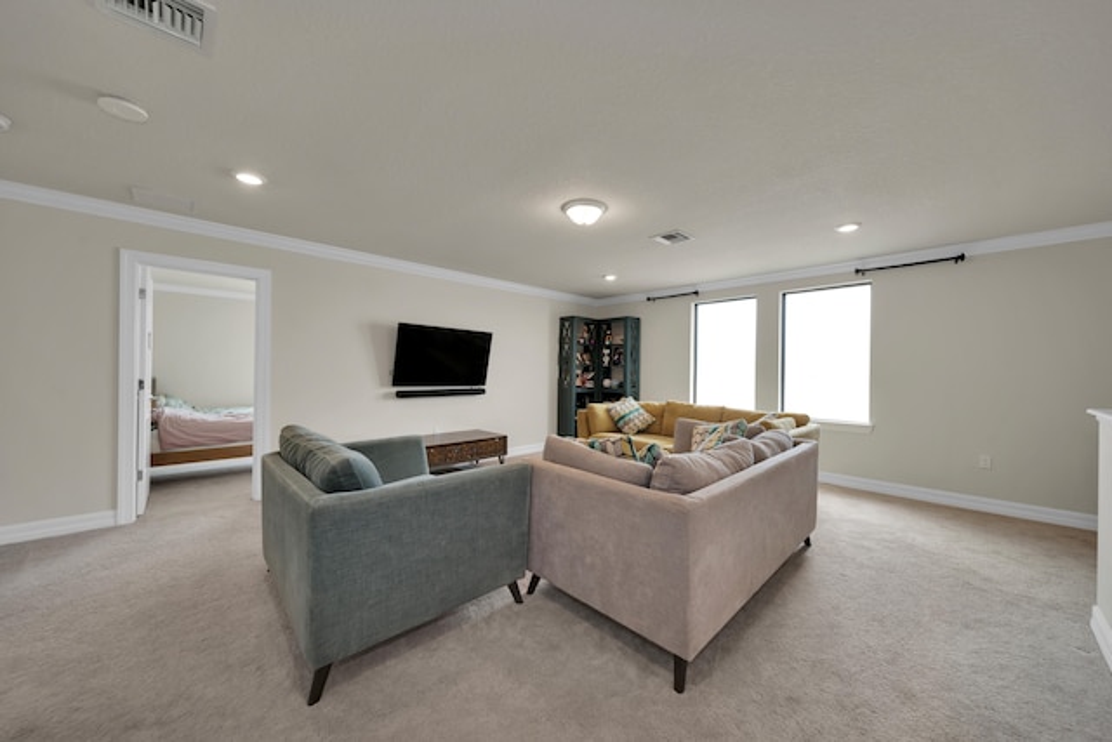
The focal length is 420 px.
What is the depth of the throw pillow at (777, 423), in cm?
349.5
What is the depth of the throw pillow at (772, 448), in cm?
254.1
